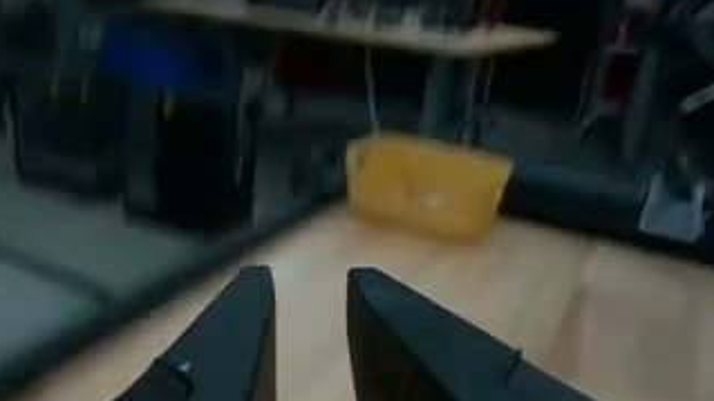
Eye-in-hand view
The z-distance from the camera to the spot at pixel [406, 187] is 80.8 centimetres.
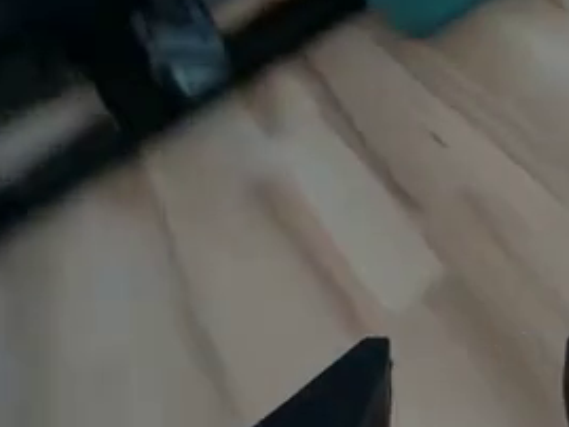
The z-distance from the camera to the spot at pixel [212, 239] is 48.2 centimetres.
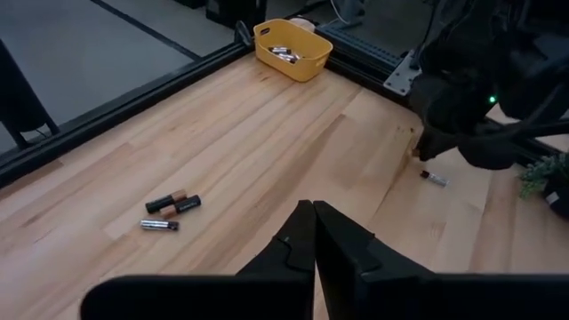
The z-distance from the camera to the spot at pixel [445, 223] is 41.0 centimetres.
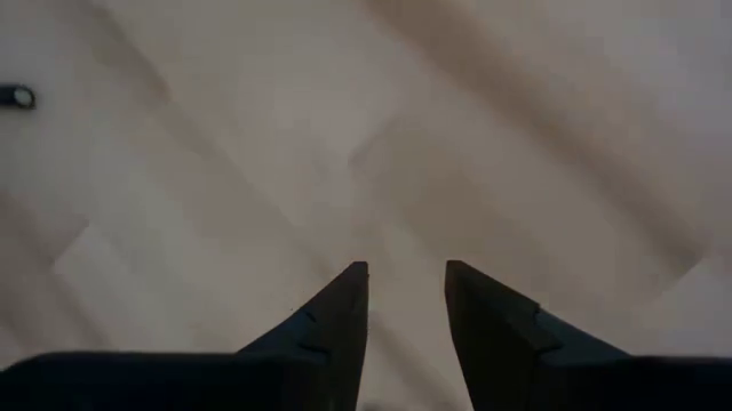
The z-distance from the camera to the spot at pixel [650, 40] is 17.4 centimetres.
